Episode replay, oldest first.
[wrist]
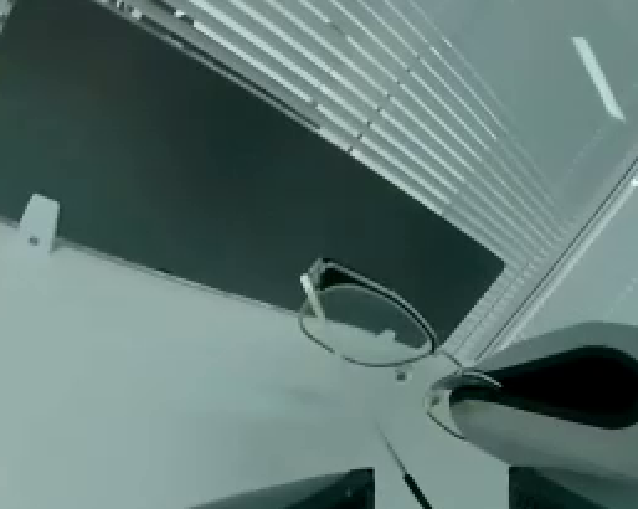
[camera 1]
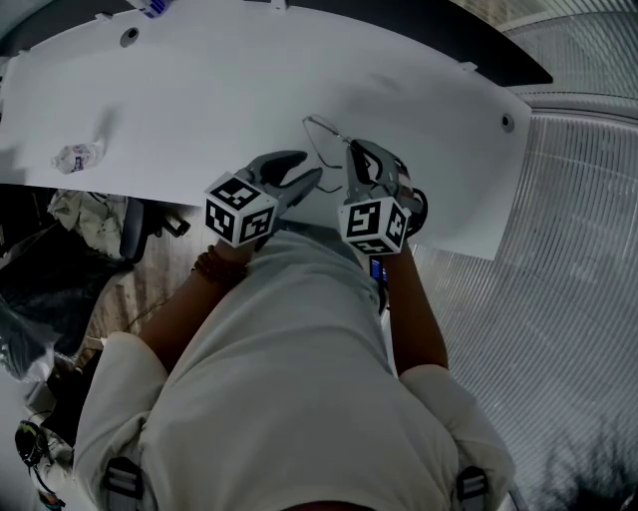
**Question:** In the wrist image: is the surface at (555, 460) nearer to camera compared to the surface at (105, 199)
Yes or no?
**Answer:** yes

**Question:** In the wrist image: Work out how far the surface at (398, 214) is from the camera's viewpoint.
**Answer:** about 54.7 cm

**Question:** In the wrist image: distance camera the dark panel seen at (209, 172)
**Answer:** about 44.2 cm

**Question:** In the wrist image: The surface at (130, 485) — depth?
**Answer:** about 25.4 cm

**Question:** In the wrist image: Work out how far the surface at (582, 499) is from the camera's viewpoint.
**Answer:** about 5.1 cm

